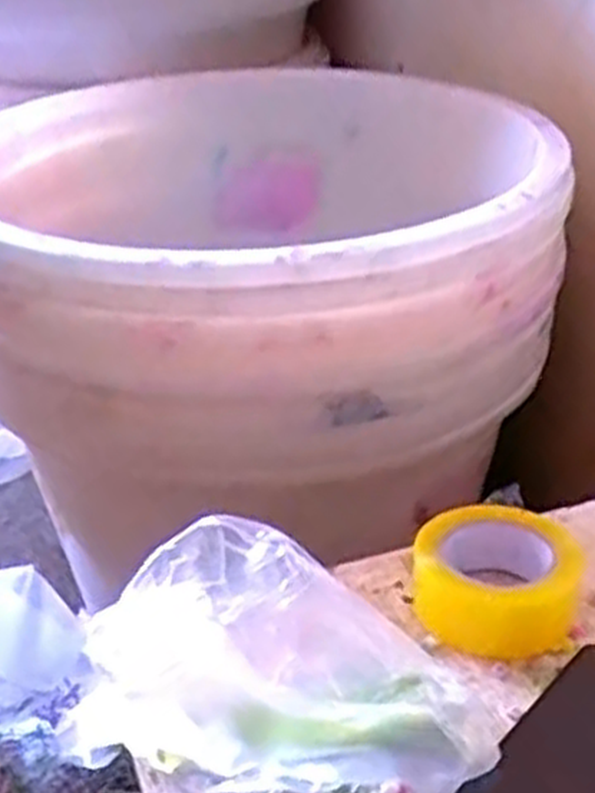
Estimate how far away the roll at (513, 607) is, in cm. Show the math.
Opposite edges: (412, 582), (583, 582)
Actual size ≈ 12.8 cm
Size in the image = 583 - 412 = 171 px
Focal length ≈ 1000 px
Depth = focal length × actual size / size in the image = 1000 × 12.8 / 171 = 74.9 cm
